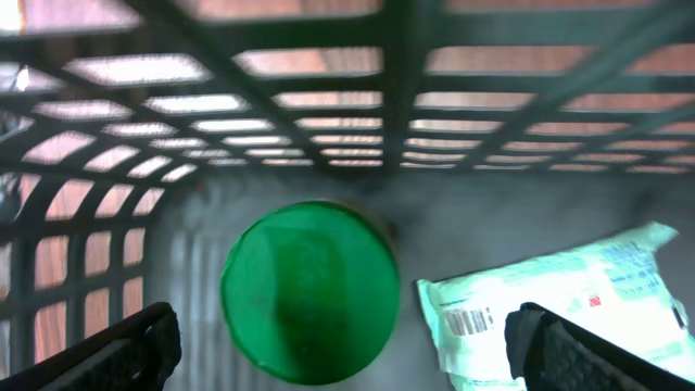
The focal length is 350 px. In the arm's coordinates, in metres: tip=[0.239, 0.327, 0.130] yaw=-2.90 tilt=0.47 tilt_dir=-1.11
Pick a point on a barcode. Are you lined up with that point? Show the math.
Barcode: pixel (469, 322)
Spot straight below the gripper: (354, 293)
Gap right in the image ≈ 0.052 m
Gap up in the image ≈ -0.029 m
Image right, in the arm's axes = (cos(yaw), sin(yaw)) = (cos(-2.90), sin(-2.90)) = (-0.971, -0.239)
Image up, in the arm's axes = (-sin(yaw), cos(yaw)) = (0.239, -0.971)
Move = gap right × image right + gap up × image up = 0.052 × (-0.971, -0.239) + (-0.029) × (0.239, -0.971) = (-0.057, 0.016) m
Goal = tip + move = (0.239, 0.327) + (-0.057, 0.016) = (0.182, 0.343) m
Distance to move = √((-0.057)² + 0.016²) = 0.059 m
Lined up (within 0.02 m)? 0.059 ≥ 0.02, so no
